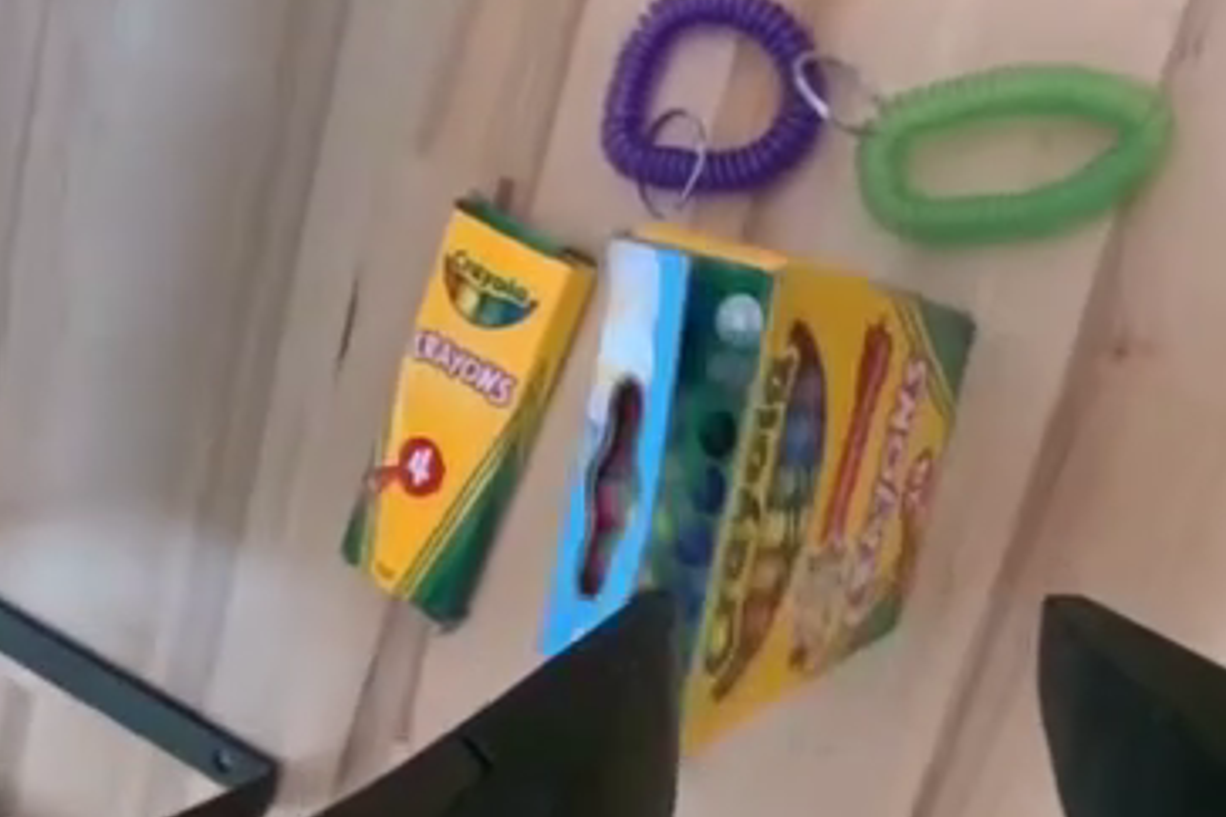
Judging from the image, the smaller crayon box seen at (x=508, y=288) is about 9.8 centimeters long.
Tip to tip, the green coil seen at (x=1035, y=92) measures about 6.1 centimeters.
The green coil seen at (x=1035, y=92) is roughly 3.4 centimeters across.
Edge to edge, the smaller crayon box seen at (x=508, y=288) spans 3.7 centimeters.
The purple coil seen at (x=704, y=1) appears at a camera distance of 24.4 centimeters.
